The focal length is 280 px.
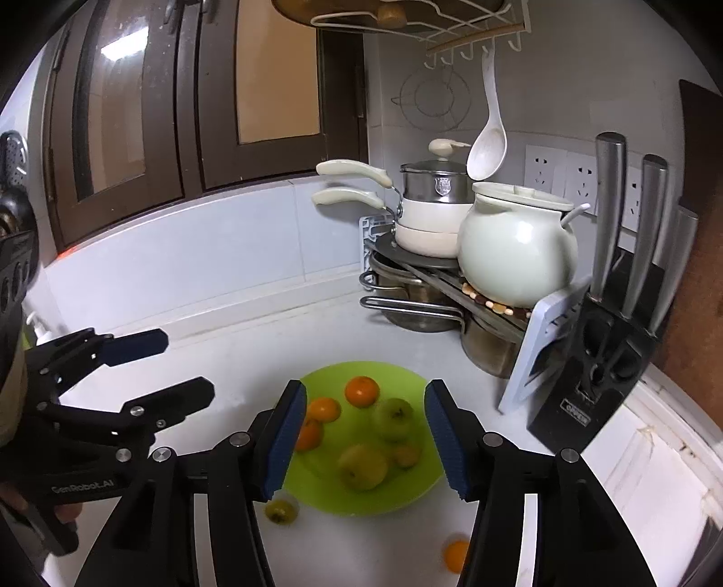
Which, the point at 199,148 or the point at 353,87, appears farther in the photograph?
the point at 353,87

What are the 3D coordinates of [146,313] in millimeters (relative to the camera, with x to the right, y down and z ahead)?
(-441, 7, 436)

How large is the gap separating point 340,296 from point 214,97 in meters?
0.508

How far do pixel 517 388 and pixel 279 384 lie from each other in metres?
0.316

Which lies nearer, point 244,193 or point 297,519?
point 297,519

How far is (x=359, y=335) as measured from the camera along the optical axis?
1.577 ft

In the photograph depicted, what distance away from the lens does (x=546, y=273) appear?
0.787 feet

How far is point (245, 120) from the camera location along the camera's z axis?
421mm

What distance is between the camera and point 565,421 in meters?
0.234

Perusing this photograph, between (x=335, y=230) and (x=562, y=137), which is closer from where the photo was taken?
(x=562, y=137)

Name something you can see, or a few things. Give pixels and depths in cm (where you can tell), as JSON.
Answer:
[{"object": "black knife block", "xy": [606, 361]}, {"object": "white jar", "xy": [515, 253], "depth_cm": 24.8}, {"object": "green plate", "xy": [326, 375], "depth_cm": 37.4}]

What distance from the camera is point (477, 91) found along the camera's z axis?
1.101 feet

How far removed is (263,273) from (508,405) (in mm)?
475

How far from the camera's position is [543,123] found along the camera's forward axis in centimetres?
30.4

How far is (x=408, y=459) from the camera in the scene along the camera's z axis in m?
0.254

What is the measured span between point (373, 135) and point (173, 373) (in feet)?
1.997

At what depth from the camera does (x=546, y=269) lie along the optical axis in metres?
0.238

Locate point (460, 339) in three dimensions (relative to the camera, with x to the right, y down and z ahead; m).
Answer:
(0.163, 0.050, 0.459)
